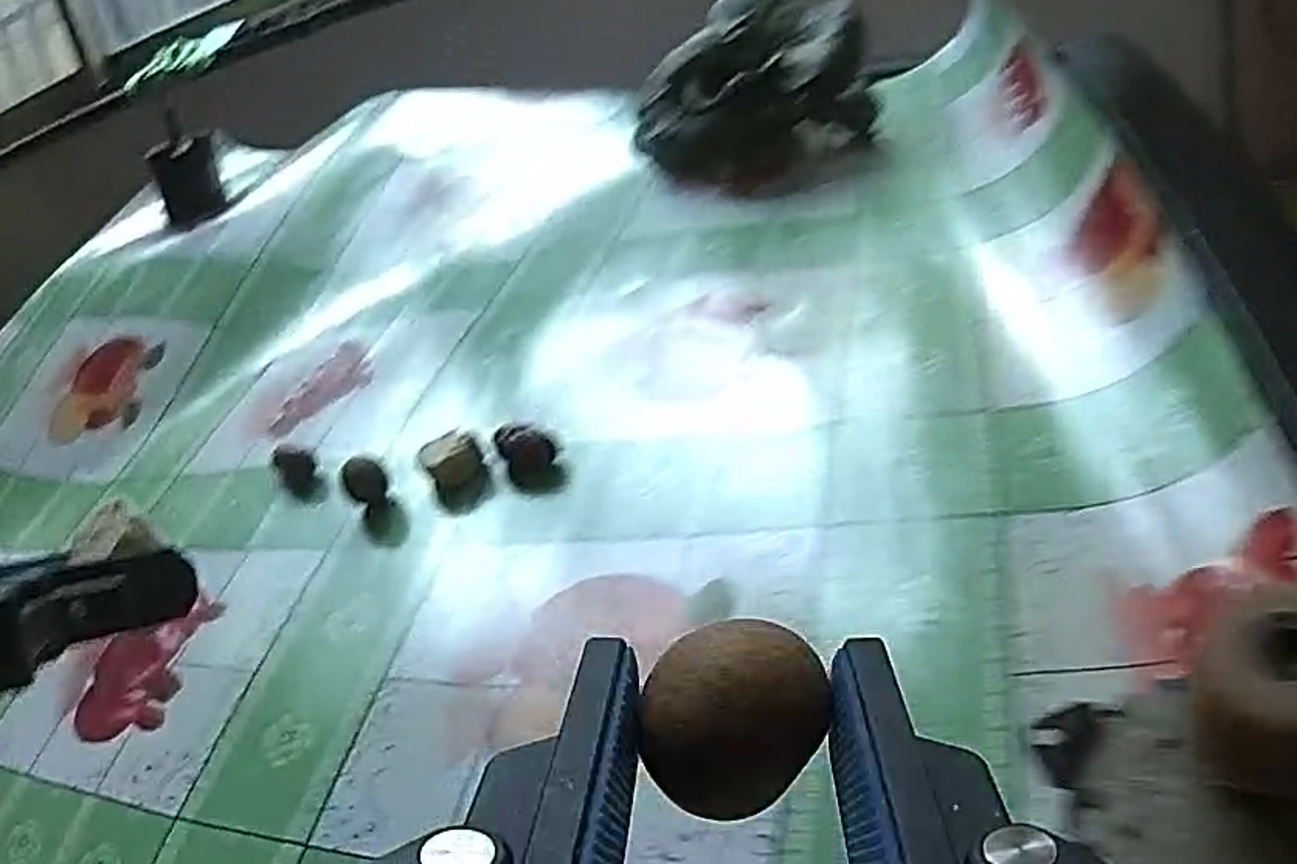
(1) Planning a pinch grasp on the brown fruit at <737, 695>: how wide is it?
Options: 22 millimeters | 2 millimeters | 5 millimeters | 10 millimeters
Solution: 22 millimeters
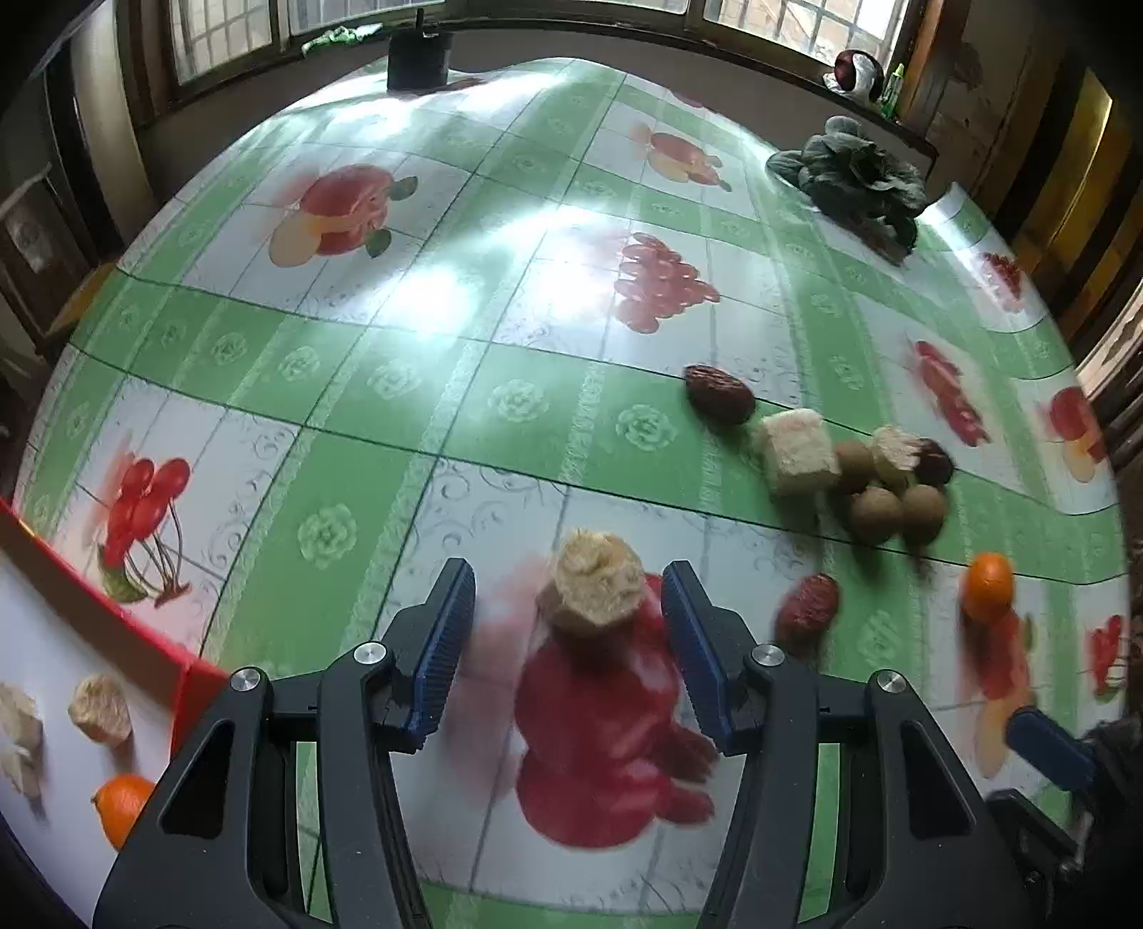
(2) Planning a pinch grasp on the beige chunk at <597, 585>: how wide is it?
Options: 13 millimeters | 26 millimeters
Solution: 26 millimeters
